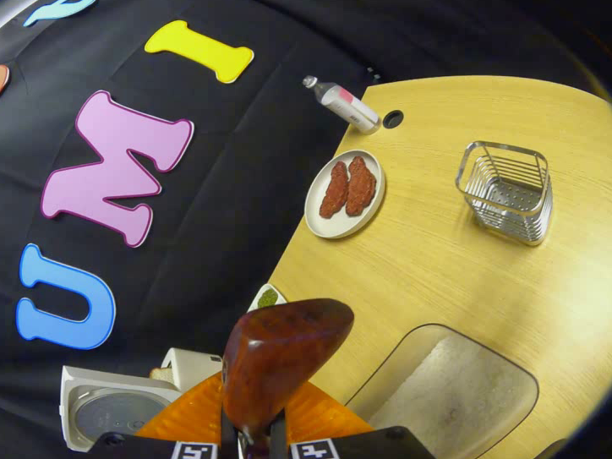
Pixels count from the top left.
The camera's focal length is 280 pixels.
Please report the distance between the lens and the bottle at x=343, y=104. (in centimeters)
Somewhere near 49.4cm.
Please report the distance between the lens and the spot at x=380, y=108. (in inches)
It's about 23.4in away.
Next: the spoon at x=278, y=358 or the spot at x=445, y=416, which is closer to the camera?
It looks like the spoon at x=278, y=358 is nearer.
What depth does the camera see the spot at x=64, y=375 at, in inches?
That's 8.4in.
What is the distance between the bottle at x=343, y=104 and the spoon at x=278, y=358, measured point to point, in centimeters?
My estimate is 54.5cm.
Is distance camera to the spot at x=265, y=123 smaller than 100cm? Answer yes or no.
yes
